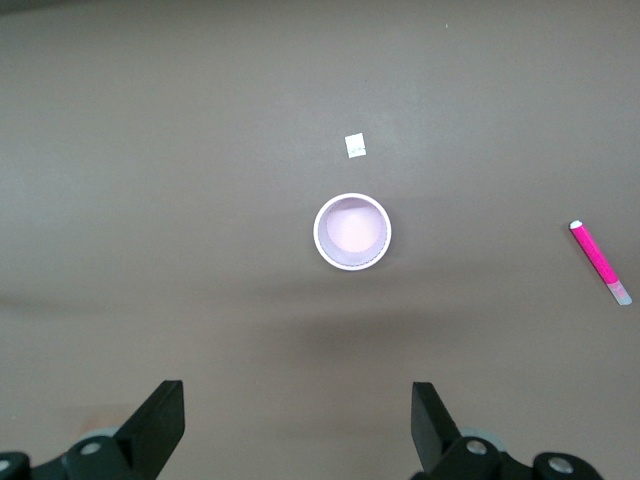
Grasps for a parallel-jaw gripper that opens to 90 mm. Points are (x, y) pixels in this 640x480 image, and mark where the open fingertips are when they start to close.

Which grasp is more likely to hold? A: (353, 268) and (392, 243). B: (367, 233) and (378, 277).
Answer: B

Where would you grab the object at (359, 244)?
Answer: [[311, 214], [381, 194]]

